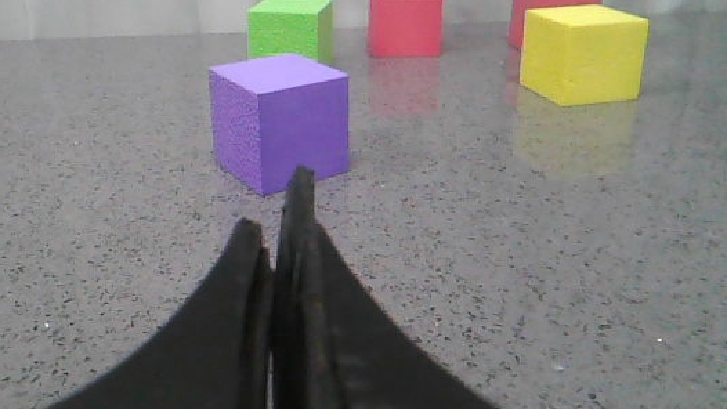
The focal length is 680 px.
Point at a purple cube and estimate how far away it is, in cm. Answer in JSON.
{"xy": [279, 107], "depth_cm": 35.9}
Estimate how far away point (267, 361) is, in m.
0.10
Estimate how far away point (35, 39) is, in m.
0.74
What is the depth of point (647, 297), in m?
0.28
